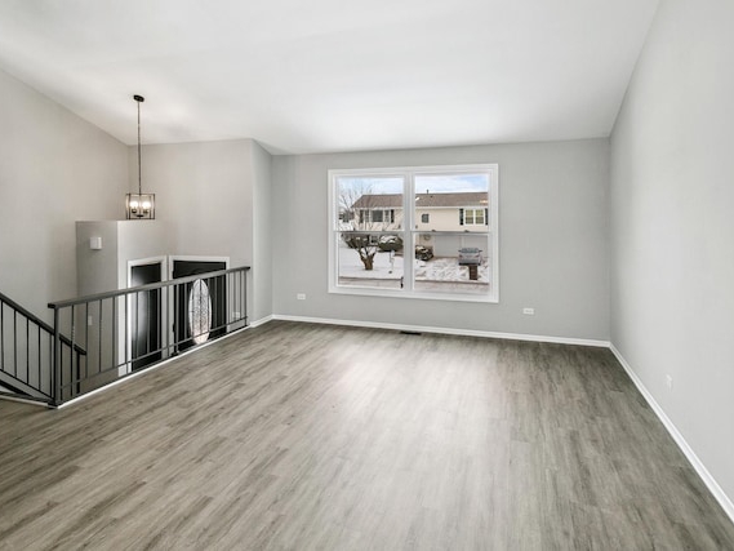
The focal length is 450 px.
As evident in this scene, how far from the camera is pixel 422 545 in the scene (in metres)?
2.10

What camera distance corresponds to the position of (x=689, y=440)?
2.99m

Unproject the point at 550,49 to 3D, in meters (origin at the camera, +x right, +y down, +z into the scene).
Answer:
(1.64, -2.02, 4.10)

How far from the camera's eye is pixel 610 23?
3.75 m

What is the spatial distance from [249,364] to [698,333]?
3982 mm

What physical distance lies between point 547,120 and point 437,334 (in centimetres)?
305

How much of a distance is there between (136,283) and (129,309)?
38 centimetres

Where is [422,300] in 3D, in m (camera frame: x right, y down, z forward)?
(0.80, 0.36, 6.59)

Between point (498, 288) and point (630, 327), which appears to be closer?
point (630, 327)

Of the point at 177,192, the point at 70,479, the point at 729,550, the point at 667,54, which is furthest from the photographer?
the point at 177,192

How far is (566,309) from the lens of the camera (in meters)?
5.93

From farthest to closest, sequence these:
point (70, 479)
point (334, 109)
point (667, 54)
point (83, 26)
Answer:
point (334, 109), point (83, 26), point (667, 54), point (70, 479)

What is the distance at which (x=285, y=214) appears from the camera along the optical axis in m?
7.12

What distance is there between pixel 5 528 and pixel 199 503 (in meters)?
0.89

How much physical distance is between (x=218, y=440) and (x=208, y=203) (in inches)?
176

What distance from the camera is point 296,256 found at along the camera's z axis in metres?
7.11

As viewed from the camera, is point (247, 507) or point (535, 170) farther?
point (535, 170)

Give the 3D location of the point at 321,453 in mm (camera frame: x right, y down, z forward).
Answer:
(-301, 1179, 2984)

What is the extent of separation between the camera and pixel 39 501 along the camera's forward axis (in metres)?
2.37

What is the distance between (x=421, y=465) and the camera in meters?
2.86

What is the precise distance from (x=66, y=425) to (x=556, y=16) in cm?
496

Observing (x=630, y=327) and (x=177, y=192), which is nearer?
(x=630, y=327)

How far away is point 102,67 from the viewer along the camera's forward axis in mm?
4828
